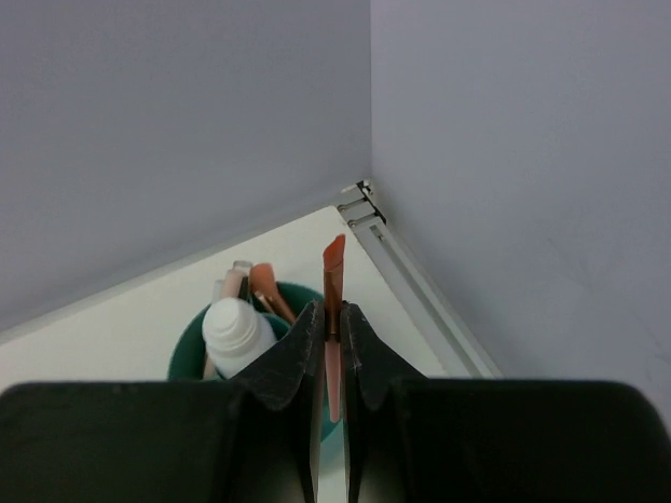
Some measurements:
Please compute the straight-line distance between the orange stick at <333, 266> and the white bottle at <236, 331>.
14.2 cm.

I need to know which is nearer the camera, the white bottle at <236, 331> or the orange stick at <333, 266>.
The orange stick.

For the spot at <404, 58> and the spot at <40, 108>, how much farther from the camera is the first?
5.2 cm.

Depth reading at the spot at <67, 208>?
41.3 cm.

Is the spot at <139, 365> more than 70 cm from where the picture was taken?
No.

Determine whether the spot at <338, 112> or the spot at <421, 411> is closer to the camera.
The spot at <421, 411>.

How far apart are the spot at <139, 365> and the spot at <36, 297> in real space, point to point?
16.1 cm.

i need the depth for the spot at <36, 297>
47.0 cm.

